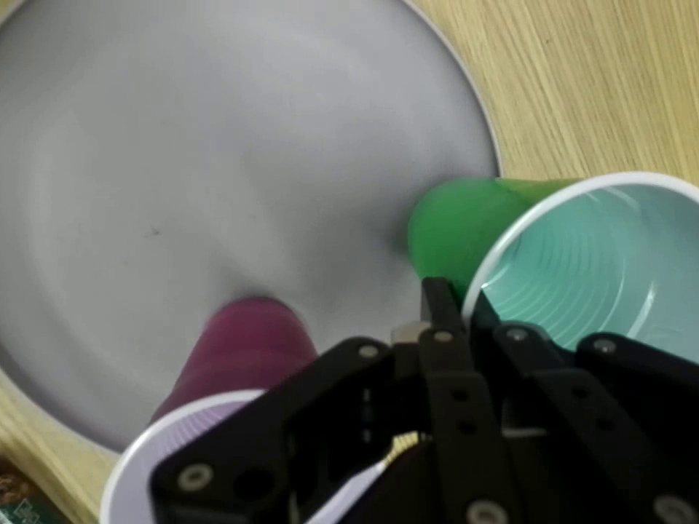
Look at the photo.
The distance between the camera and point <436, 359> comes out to 120 mm.
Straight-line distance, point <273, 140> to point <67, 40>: 98 mm.
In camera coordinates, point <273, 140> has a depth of 262 mm.
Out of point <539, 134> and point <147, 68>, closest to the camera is point <147, 68>.
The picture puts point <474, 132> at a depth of 274 mm.
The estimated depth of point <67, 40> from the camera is 236 mm.
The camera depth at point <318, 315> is 290 mm.
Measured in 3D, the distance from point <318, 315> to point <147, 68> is 147 mm.
